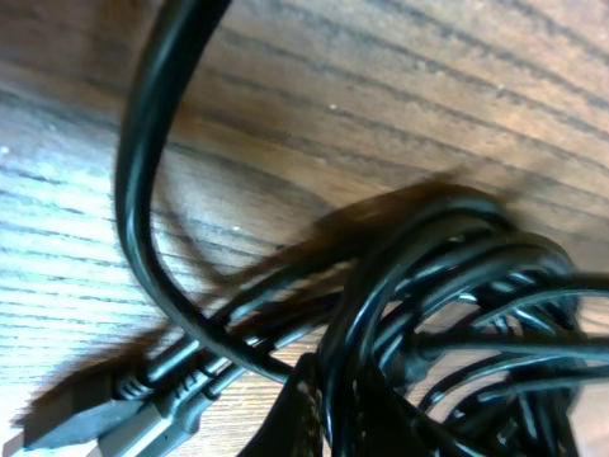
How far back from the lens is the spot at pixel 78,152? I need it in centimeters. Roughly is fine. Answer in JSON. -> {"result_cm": 7}
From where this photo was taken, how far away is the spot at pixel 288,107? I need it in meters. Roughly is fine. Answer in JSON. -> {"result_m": 0.07}
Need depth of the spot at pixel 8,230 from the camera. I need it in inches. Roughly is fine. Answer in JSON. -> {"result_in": 3}
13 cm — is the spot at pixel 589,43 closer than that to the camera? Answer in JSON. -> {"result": true}
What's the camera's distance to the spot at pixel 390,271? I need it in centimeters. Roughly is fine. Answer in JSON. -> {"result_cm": 9}
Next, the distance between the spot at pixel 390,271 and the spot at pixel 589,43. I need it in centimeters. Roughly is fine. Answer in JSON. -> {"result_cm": 6}
